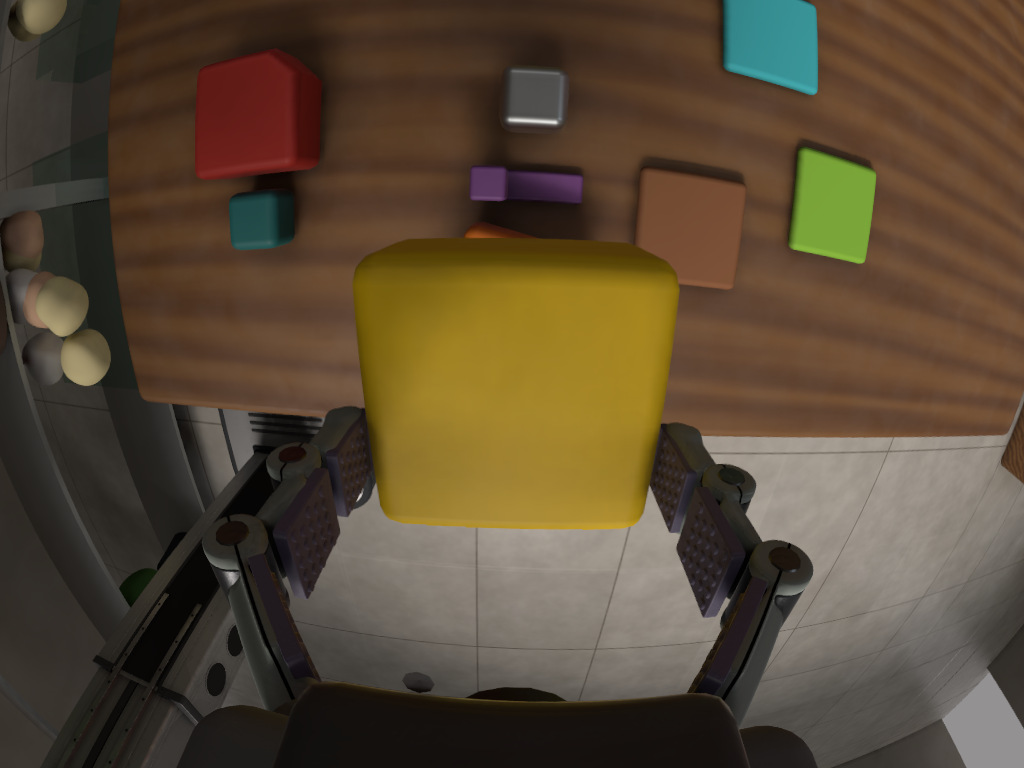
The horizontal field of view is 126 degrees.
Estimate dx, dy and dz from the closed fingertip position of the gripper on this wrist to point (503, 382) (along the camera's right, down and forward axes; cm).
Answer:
(-0.2, -2.3, -1.4)

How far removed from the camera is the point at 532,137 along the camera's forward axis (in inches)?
11.65

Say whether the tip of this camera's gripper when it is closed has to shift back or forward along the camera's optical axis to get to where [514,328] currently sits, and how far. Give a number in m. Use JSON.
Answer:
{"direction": "back", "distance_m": 0.020}

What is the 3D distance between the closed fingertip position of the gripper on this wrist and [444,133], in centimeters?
26.0

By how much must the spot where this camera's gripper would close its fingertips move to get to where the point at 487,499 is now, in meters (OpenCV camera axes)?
(-0.008, 0.013, 0.002)

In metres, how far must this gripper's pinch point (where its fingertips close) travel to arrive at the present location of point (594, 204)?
0.240

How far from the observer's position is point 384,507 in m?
0.145

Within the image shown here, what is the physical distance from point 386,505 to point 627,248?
0.362ft

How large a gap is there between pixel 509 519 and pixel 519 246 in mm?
83

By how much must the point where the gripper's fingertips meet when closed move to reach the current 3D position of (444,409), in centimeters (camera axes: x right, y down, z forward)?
(-1.9, -1.6, -1.0)

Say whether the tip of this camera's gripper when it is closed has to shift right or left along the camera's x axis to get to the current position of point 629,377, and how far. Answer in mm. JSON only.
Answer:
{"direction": "right", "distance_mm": 32}

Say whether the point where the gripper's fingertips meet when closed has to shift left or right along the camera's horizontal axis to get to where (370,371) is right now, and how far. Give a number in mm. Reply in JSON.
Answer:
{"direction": "left", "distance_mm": 39}

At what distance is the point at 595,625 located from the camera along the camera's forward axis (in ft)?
5.419

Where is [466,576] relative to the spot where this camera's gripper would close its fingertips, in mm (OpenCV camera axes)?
(-161, 658, 1406)

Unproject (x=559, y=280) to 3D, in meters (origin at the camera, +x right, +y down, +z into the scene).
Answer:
(0.012, -0.026, 0.114)

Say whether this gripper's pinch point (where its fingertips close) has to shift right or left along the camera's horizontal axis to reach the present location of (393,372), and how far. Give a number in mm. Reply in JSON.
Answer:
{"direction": "left", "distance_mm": 32}

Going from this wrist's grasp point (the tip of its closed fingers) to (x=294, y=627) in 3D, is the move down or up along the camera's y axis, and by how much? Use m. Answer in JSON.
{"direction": "down", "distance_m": 0.022}

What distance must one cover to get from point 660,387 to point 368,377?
0.268 feet

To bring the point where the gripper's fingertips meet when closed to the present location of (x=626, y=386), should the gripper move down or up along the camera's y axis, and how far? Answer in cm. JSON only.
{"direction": "up", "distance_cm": 2.2}

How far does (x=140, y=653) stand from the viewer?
18.65 inches
